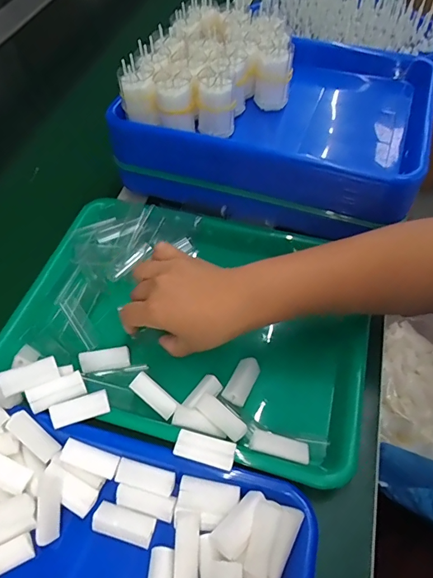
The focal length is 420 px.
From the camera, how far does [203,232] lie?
471 mm

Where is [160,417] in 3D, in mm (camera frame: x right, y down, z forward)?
(-49, 112, 361)

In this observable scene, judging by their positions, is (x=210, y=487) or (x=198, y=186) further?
(x=198, y=186)

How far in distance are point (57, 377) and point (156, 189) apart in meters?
0.249

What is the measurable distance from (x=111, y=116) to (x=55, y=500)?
1.221 feet

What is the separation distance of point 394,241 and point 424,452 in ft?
1.981

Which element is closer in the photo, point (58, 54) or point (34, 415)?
point (34, 415)

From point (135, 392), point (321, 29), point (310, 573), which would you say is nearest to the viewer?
point (310, 573)

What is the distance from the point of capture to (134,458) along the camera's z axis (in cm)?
32.8

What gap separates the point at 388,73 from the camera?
20.25 inches

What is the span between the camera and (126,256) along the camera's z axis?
1.451 ft

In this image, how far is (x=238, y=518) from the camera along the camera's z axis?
0.968 ft

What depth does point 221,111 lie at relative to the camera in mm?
433

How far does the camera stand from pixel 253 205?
46.2 centimetres

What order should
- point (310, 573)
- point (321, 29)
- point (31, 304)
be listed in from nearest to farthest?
point (310, 573)
point (31, 304)
point (321, 29)

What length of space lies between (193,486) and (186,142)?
1.057ft

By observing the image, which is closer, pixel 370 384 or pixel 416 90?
pixel 370 384

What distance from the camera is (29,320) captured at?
41.2cm

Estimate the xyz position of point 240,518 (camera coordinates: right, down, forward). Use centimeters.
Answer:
(1.7, 16.3, 29.5)

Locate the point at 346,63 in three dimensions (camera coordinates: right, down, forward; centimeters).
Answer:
(16.2, -28.3, 53.3)

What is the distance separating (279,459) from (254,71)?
403mm

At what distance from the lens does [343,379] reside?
0.372 meters

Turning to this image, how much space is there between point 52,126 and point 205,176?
1193 mm
